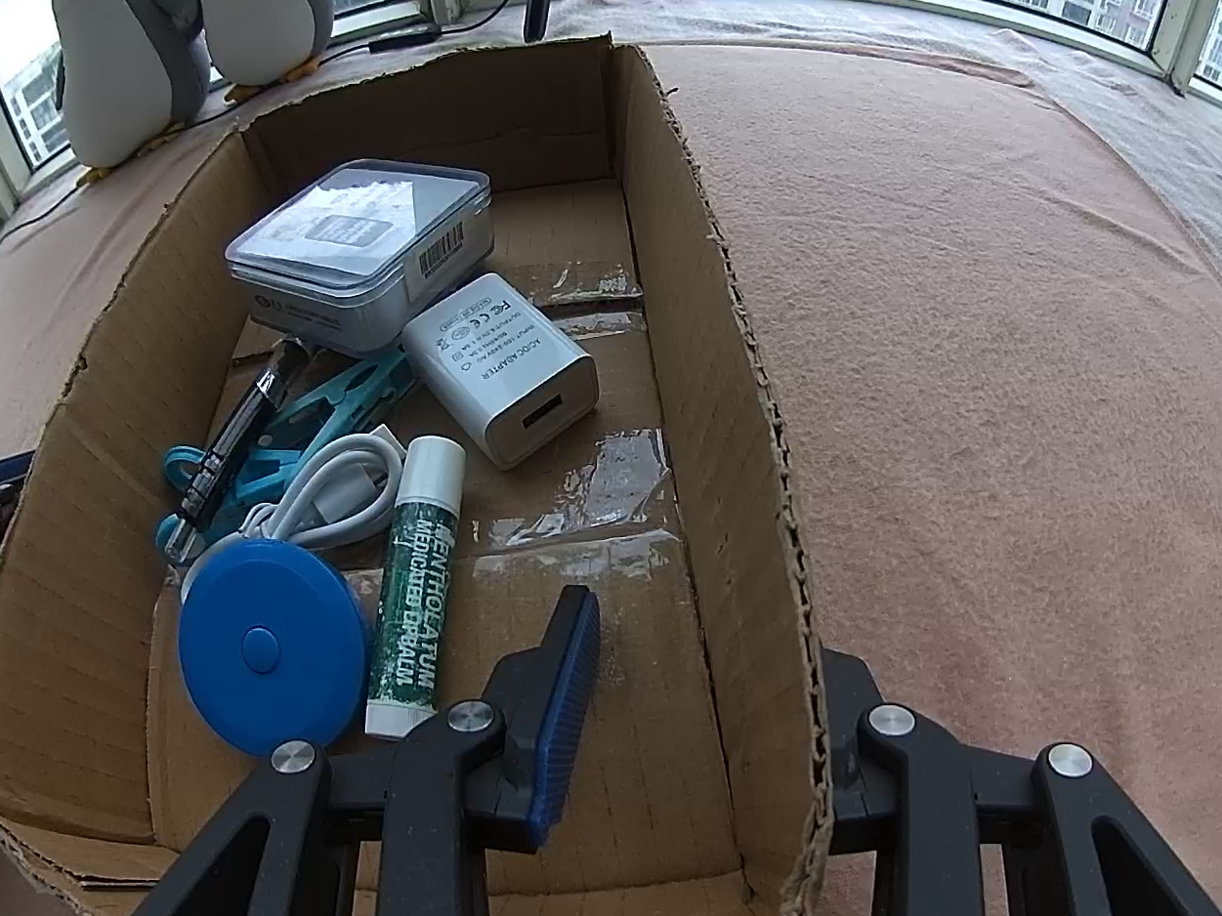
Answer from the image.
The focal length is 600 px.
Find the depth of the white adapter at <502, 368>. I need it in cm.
14.5
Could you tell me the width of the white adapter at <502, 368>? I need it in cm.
3.6
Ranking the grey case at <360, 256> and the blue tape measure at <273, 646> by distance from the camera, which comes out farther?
grey case
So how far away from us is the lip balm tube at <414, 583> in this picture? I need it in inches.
4.6
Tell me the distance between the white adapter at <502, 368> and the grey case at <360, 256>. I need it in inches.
2.1
